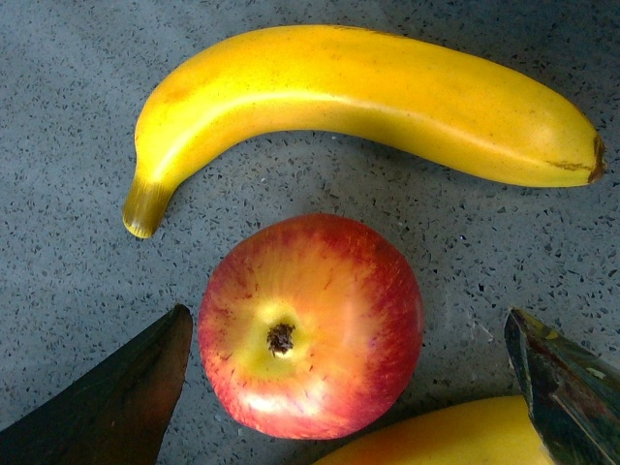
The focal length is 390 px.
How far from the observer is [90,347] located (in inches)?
7.48

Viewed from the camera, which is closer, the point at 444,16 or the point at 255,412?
the point at 255,412

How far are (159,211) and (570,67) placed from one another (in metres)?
0.186

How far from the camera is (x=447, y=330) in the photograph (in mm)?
150

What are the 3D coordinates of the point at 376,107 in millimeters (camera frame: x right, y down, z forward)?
(24, -47, 139)

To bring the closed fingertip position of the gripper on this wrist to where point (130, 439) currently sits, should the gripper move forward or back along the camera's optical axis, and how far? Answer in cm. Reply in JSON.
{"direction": "back", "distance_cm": 2.8}

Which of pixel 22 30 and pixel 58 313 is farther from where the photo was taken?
pixel 22 30

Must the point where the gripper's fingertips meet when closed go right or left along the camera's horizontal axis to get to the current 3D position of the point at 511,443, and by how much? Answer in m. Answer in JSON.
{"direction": "right", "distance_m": 0.049}

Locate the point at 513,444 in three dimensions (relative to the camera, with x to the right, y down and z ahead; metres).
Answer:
(0.059, 0.059, 0.109)

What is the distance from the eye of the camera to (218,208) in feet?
0.608

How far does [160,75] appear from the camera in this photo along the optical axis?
0.212 metres

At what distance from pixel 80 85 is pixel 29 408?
0.587 feet

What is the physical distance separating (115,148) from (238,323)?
154 mm

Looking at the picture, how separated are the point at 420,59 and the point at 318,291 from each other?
0.091m

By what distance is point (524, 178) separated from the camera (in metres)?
0.133

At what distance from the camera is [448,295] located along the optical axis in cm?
15.2

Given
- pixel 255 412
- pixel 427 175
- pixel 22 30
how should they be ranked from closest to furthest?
pixel 255 412, pixel 427 175, pixel 22 30

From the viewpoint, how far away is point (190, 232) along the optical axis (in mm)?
187

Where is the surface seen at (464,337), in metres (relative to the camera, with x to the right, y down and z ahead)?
(0.060, 0.038, 0.148)

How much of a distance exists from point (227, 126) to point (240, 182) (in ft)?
0.102

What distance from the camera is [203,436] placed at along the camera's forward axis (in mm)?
167

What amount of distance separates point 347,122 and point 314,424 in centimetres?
10.7

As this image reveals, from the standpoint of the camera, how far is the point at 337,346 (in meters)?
0.096

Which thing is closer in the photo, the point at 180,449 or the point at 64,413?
the point at 64,413

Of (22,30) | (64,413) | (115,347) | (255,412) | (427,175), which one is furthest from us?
(22,30)

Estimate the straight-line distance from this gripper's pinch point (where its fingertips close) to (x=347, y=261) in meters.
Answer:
0.015

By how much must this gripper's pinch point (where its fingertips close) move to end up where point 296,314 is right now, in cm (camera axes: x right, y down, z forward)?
(-1.2, -0.2, -0.3)
